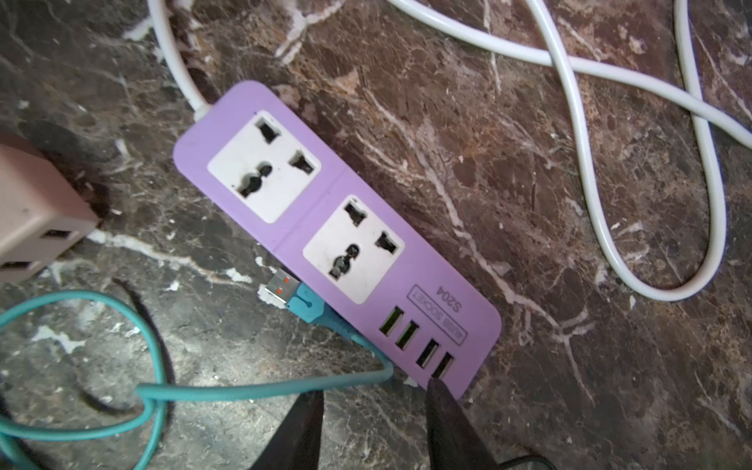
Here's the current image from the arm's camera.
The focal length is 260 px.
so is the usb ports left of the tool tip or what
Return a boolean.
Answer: false
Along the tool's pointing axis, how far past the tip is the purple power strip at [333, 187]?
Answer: about 5.1 centimetres
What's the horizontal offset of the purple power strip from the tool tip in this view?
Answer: 1.8 centimetres to the left
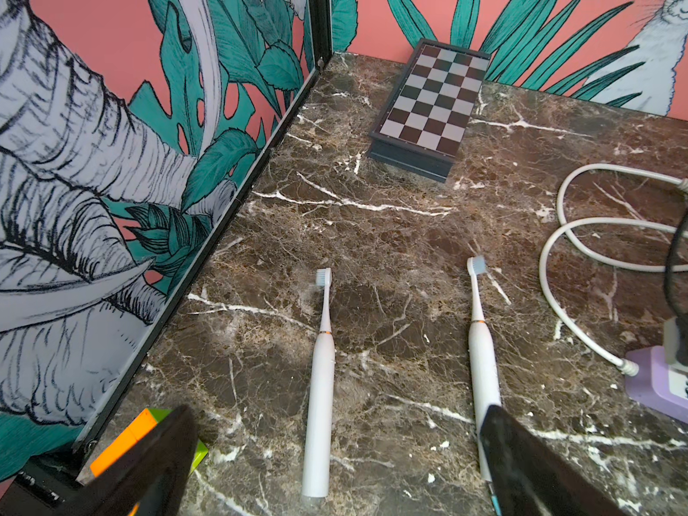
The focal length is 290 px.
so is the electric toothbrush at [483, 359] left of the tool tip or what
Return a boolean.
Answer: false
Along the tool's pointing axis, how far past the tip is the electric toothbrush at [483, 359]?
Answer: about 16.0 centimetres
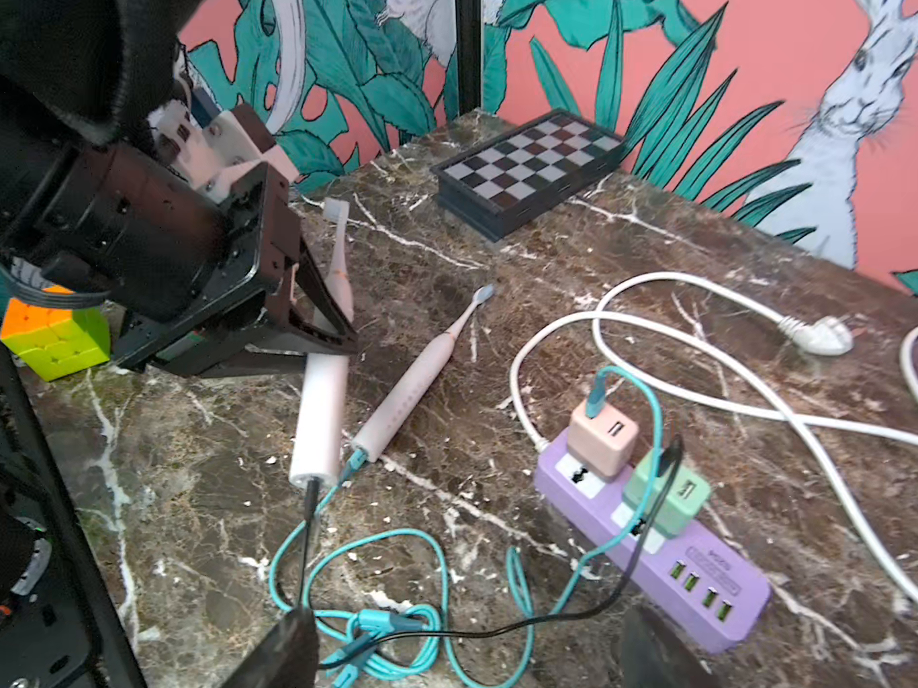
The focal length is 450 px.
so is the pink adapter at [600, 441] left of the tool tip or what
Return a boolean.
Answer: false
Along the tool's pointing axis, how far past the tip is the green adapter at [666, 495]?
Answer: about 14.8 centimetres
